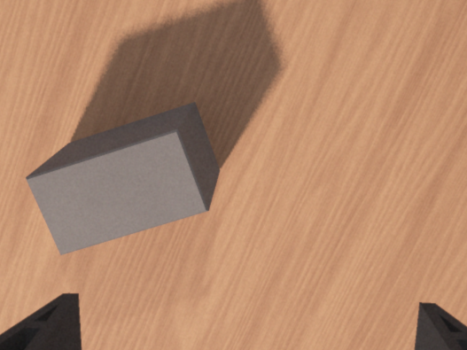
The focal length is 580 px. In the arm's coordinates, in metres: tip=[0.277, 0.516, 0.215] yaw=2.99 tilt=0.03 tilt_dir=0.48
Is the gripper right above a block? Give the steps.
Block: pixel (127, 179)
Going straight down, the gripper lands at: (259, 168)
Offset right in the picture ≈ -0.046 m
Offset up in the picture ≈ 0.010 m
Picture right, in the arm's axes = (cos(yaw), sin(yaw)) = (cos(2.99), sin(2.99)) = (-0.989, 0.151)
Picture up, in the arm's axes = (-sin(yaw), cos(yaw)) = (-0.151, -0.989)
Move = offset right × picture right + offset up × picture up = -0.046 × (-0.989, 0.151) + 0.010 × (-0.151, -0.989) = (0.044, -0.017) m
Goal = tip + move = (0.277, 0.516) + (0.044, -0.017) = (0.321, 0.499) m
Distance to move = √(0.044² + (-0.017)²) = 0.047 m
Lined up (within 0.02 m)? 0.047 ≥ 0.02, so no
